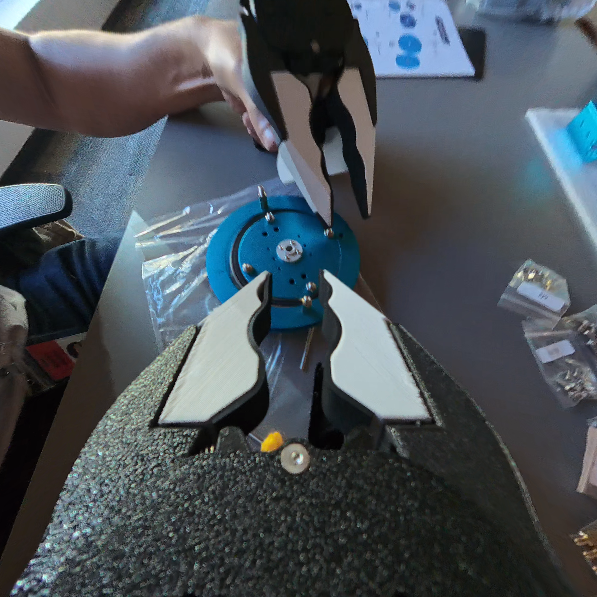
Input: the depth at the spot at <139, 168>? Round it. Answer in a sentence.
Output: The picture puts the spot at <139, 168> at a depth of 129cm.
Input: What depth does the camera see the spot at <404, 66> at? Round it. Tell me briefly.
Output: From the lens, the spot at <404, 66> is about 34cm away.
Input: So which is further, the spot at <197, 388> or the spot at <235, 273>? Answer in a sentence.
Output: For the spot at <197, 388> versus the spot at <235, 273>, the deeper object is the spot at <235, 273>.
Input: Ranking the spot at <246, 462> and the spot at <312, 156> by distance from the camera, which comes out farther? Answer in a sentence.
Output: Given the spot at <246, 462> and the spot at <312, 156>, the farther one from the lens is the spot at <312, 156>.
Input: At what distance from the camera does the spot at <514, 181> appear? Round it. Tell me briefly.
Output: The depth at the spot at <514, 181> is 26cm.
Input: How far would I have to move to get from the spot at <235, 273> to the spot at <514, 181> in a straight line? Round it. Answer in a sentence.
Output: Measured in 3D, the distance from the spot at <235, 273> to the spot at <514, 181> is 30cm.
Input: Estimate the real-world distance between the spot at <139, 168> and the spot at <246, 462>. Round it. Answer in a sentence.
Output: Taking depth into account, the spot at <139, 168> and the spot at <246, 462> are 164cm apart.
